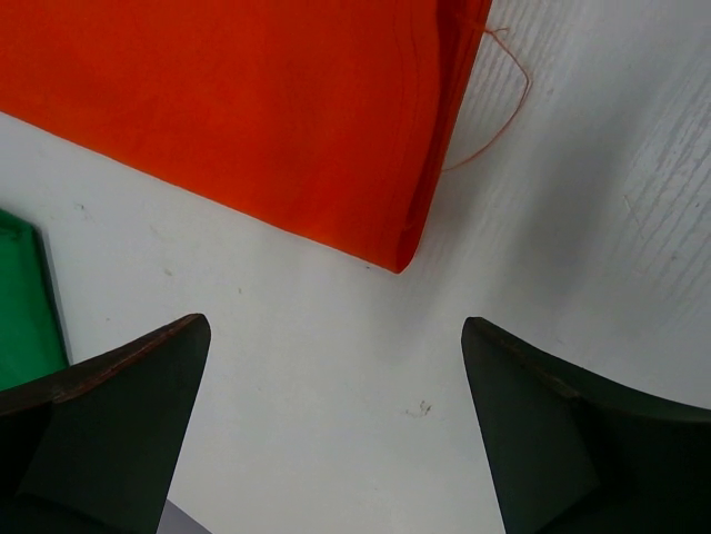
From the look of it, pixel [56, 394] is 7.9 cm from the camera.
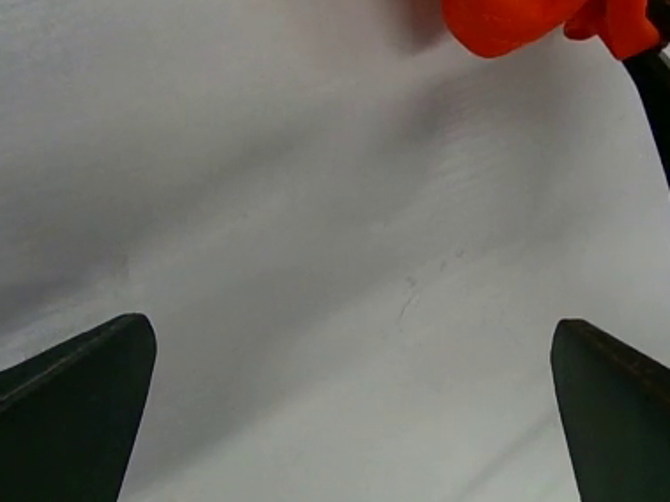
From the look of it, pixel [451, 306] is 26.4 cm from the camera.
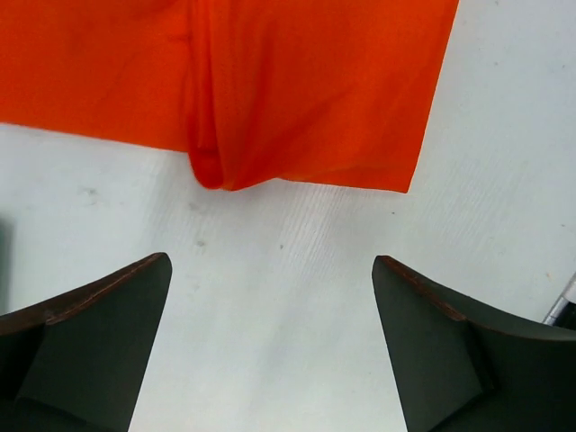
From the look of it, pixel [102, 179] is 25.0 cm from the camera.
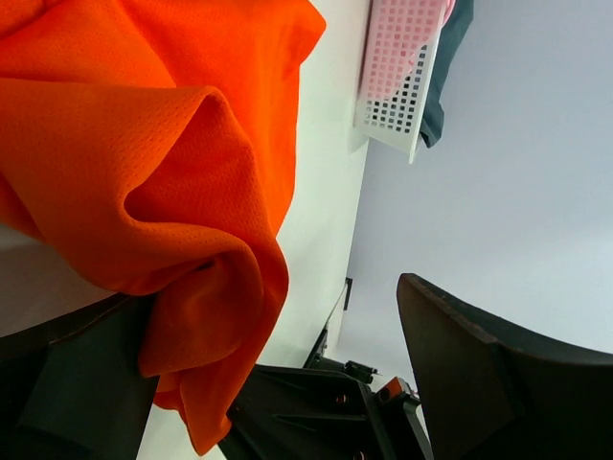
From the look of it, pixel [154, 439] is 24.1 cm from the camera.
